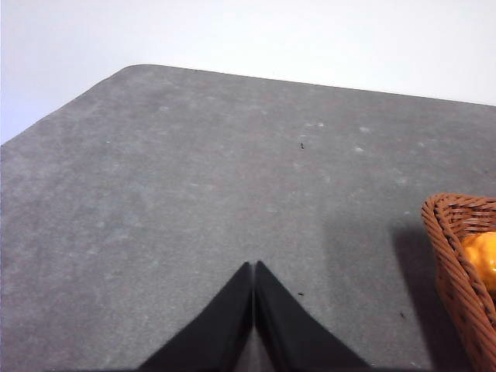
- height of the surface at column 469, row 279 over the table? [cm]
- Approx. 6.6 cm.
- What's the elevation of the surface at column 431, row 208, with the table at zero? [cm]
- Approx. 6.6 cm.
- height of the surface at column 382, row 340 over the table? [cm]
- Approx. 0.0 cm.
